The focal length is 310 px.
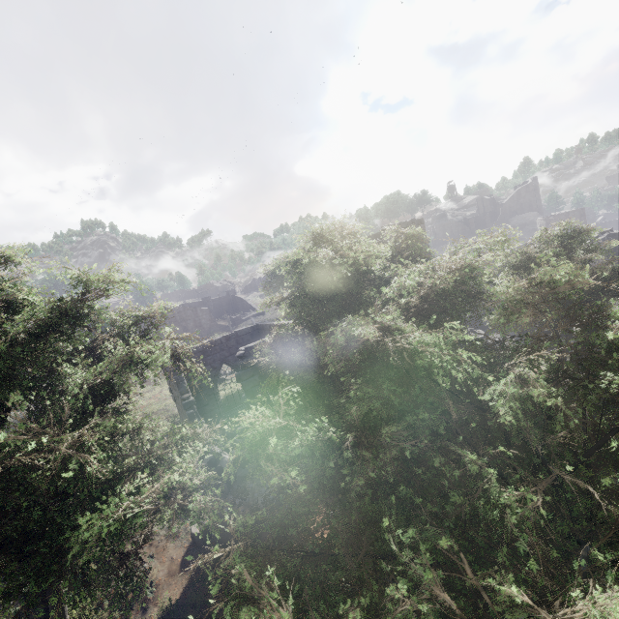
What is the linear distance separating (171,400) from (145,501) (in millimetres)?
18568

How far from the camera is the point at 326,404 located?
785 centimetres

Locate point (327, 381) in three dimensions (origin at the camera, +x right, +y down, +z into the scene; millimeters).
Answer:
(480, 1933, 8305)

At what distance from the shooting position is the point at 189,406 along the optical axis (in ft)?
47.8

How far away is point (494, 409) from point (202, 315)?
153ft

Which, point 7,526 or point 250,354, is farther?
point 250,354

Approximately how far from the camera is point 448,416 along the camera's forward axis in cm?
372

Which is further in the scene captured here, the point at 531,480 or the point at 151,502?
the point at 151,502

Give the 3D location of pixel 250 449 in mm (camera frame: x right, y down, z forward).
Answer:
(-662, 1556, 3445)

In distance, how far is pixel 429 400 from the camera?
354cm

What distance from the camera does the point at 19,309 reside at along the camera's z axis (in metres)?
6.53

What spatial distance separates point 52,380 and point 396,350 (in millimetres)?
7102

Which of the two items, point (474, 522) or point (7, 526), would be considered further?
point (7, 526)

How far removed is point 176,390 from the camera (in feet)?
49.2

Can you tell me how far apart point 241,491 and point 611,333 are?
11.6m

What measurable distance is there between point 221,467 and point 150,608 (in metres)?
4.46

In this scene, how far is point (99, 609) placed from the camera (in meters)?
8.23

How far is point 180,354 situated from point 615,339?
7.34 m

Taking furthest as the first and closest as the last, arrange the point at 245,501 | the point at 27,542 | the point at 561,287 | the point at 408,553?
the point at 245,501 > the point at 27,542 > the point at 561,287 > the point at 408,553

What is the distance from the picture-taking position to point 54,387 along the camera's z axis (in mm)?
6375

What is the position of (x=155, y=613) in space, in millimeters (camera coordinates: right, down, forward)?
(-3888, 7667, 7801)

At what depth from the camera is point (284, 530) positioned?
12.4 feet

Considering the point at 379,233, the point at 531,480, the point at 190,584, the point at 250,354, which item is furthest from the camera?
the point at 379,233
